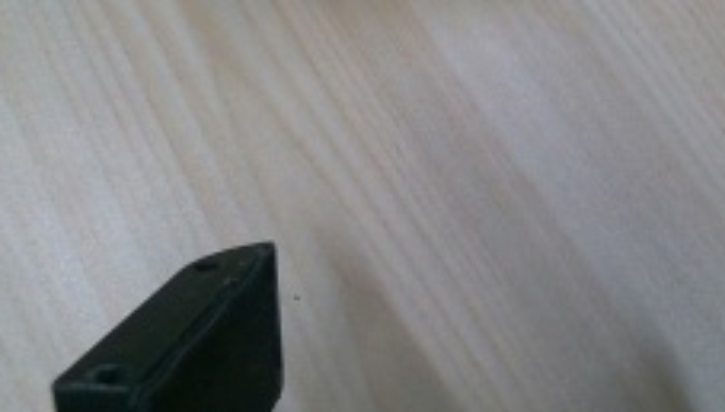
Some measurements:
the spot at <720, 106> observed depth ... 13.3 cm
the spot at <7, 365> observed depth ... 13.3 cm
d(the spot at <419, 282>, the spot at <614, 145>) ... 4.7 cm
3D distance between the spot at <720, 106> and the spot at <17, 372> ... 14.2 cm
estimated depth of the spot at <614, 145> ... 13.3 cm
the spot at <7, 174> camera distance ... 14.4 cm
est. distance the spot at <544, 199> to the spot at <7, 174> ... 10.2 cm
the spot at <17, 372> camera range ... 13.2 cm
